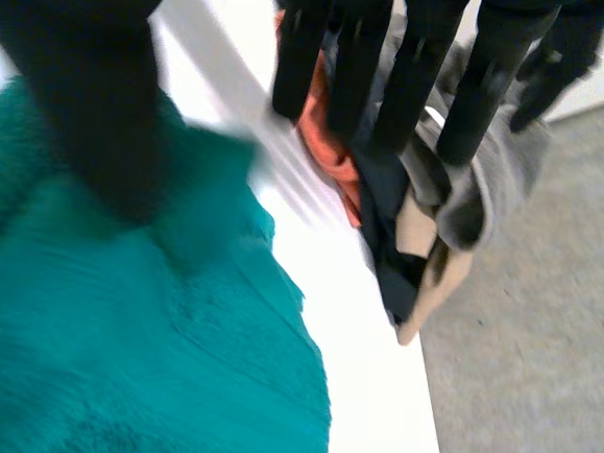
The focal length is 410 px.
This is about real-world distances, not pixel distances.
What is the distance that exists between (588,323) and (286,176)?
52.5cm

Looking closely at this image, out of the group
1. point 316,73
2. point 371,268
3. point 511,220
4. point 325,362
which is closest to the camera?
point 325,362

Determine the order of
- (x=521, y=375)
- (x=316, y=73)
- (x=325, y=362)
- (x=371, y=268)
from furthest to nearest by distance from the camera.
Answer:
(x=521, y=375) > (x=371, y=268) > (x=316, y=73) > (x=325, y=362)

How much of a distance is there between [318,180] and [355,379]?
0.194 m

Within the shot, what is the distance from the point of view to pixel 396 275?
498mm

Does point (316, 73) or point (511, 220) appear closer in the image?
point (316, 73)

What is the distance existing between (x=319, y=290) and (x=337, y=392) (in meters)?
0.082

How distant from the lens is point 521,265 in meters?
0.682

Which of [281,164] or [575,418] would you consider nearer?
[281,164]

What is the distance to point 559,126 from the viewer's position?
30.74 inches

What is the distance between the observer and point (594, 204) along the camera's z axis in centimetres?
67.7

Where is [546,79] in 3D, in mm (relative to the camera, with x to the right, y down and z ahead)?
(152, -91, 253)

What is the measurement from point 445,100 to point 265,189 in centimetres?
28.7

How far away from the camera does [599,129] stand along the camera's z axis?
2.429 feet

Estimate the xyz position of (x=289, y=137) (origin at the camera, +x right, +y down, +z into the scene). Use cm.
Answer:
(-1.2, -8.4, 38.5)

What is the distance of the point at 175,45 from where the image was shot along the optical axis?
0.265 m

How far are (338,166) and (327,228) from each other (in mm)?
64

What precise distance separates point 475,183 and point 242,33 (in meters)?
0.271

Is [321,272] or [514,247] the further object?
[514,247]

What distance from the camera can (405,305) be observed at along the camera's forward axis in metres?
0.498

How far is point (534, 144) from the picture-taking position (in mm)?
472

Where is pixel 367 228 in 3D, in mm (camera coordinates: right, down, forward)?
(79, 2, 494)

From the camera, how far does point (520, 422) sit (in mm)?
574
